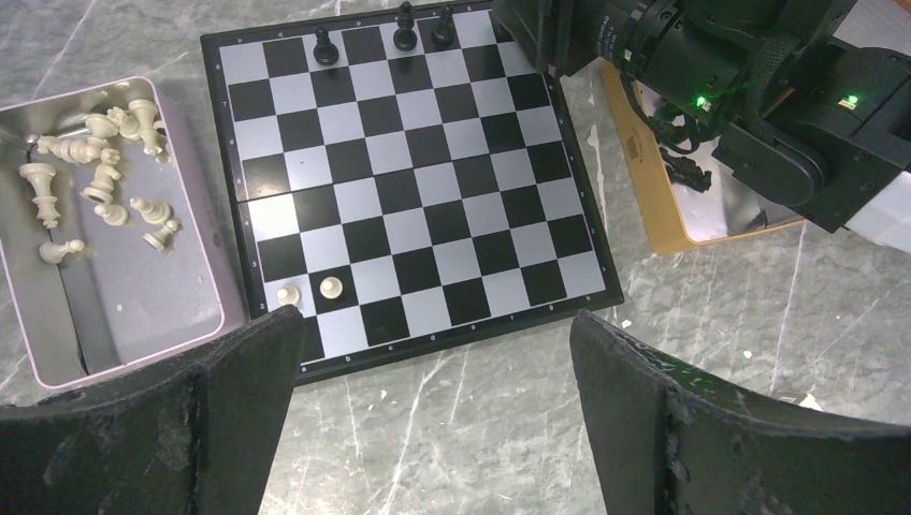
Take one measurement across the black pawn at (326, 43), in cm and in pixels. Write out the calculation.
True size ≈ 2.6 cm
Opposite edges: (326, 29), (326, 64)
Apparent size = 64 − 29 = 35 px
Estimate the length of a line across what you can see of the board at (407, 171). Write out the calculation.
True size ≈ 27.9 cm
Opposite edges: (234, 214), (573, 131)
Apparent size = √((573 − 234)² + (214 − 131)²) = 349 px
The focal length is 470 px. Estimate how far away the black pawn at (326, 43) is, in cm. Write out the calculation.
Distance from the camera = focal length × true size / apparent size = 470 × 2.6 / 35 = 34.9 cm
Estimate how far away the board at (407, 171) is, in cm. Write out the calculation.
Distance from the camera = focal length × true size / apparent size = 470 × 27.9 / 349 = 37.6 cm
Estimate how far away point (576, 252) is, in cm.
37.3
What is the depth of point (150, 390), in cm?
7.9
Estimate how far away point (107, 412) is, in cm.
6.7
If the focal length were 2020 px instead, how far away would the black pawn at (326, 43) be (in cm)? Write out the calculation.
Distance from the camera = focal length × true size / apparent size = 2020 × 2.6 / 35 = 150.1 cm
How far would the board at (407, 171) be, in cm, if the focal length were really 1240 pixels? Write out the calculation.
Distance from the camera = focal length × true size / apparent size = 1240 × 27.9 / 349 = 99.1 cm
